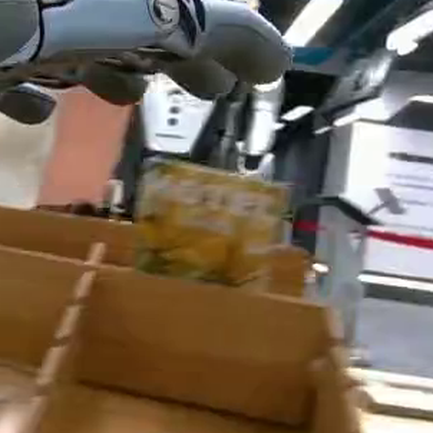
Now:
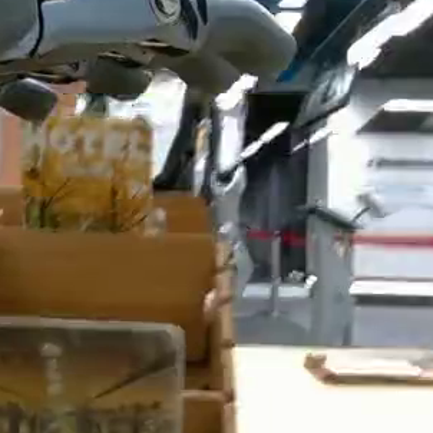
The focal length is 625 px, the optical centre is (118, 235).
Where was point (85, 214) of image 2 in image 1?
[198, 265]
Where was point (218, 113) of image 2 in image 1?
[254, 96]
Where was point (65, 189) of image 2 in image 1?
[181, 240]
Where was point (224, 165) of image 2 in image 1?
[255, 148]
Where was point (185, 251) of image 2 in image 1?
[296, 313]
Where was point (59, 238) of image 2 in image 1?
[172, 287]
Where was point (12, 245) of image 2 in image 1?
[123, 289]
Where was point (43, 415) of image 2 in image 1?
out of view
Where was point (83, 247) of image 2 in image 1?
[192, 299]
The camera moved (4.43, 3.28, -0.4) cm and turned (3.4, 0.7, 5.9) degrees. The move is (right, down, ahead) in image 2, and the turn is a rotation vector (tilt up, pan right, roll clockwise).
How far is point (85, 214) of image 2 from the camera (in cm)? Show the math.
Same point in image 1: (198, 265)
Lens distortion: small
Corrected for the turn = (198, 265) rotated by (-3.4, -0.7, -5.9) degrees = (195, 294)
Parallax in x = 195 - 85 = 110 px
Pixels from centre = 195 - 118 = 77 px
Depth = (focal length * move right - pixels from centre * move ahead) / parallax = (625 * 4.43 - 77 * (-0.4)) / 110 = (2768.75 - (-30.8)) / 110 = 2799.55 / 110 = 25.5 cm
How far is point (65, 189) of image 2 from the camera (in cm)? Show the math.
Same point in image 1: (181, 240)
Lens distortion: small
Corrected for the turn = (181, 240) rotated by (-3.4, -0.7, -5.9) degrees = (176, 271)
Parallax in x = 176 - 65 = 111 px
Pixels from centre = 176 - 118 = 58 px
Depth = (focal length * move right - pixels from centre * move ahead) / parallax = (625 * 4.43 - 58 * (-0.4)) / 111 = (2768.75 - (-23.2)) / 111 = 2791.95 / 111 = 25.2 cm
